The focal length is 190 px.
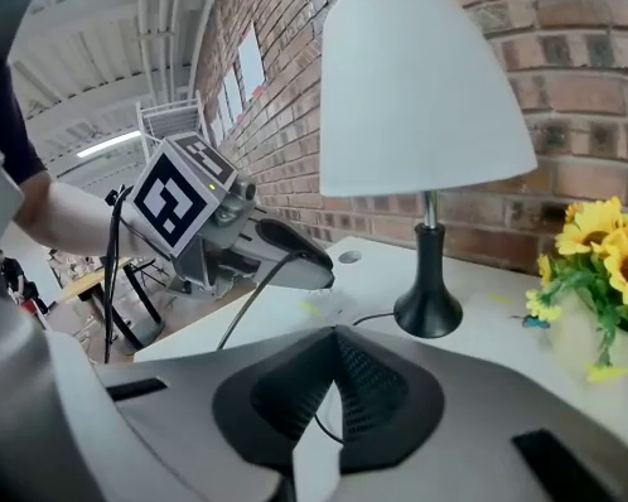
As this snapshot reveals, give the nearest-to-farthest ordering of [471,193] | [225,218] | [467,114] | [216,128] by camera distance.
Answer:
[467,114] → [225,218] → [471,193] → [216,128]

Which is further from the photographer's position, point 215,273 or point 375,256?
point 375,256

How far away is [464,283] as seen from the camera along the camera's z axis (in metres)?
0.26

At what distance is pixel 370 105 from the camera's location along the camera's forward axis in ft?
0.31

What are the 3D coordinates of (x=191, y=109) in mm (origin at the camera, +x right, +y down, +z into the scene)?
(-1233, -1308, 1397)

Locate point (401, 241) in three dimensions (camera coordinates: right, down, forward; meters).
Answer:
(0.203, -0.019, 0.413)

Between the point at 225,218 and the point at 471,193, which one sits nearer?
the point at 225,218

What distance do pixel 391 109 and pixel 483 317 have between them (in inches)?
10.80

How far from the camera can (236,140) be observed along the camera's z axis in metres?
1.01

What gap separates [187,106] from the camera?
1348 mm

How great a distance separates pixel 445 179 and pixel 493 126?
0.05 m

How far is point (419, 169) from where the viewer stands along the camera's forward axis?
3.45 inches

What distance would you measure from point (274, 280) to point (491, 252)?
35.5 cm

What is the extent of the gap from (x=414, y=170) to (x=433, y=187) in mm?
14

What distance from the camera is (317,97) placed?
406 mm

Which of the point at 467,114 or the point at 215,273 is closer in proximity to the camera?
the point at 467,114

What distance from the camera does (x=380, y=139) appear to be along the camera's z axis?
0.10 m

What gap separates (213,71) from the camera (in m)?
0.92

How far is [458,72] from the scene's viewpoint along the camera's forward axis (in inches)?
2.44

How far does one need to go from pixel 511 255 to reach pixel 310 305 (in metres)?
0.36

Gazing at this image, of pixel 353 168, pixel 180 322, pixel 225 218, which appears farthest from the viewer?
pixel 180 322

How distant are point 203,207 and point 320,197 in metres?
0.50

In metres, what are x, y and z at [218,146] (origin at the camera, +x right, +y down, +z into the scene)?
(-0.818, -0.841, 1.388)
